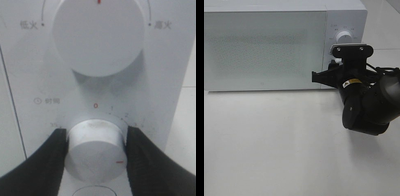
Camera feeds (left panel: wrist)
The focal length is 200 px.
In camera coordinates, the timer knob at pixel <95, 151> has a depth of 11.2 centimeters.
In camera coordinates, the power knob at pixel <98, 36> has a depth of 7.8 centimeters.
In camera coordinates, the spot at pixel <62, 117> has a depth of 12.0 centimeters.
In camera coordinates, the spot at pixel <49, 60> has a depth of 10.1 centimeters.
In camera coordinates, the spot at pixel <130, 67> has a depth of 10.4 centimeters.
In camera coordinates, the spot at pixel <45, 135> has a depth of 12.7 centimeters.
